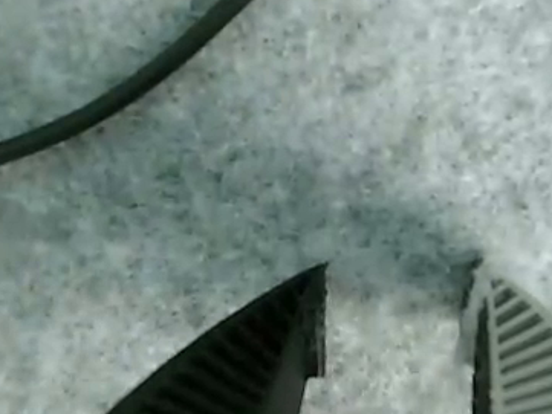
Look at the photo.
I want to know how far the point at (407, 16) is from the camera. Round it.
0.09 metres.

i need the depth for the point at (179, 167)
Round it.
0.11 metres.

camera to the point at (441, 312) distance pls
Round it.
0.11 metres.

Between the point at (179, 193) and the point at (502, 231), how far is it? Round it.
0.05 metres.

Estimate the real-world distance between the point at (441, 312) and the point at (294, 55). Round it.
0.05 metres.

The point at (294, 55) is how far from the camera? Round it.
0.10 metres.

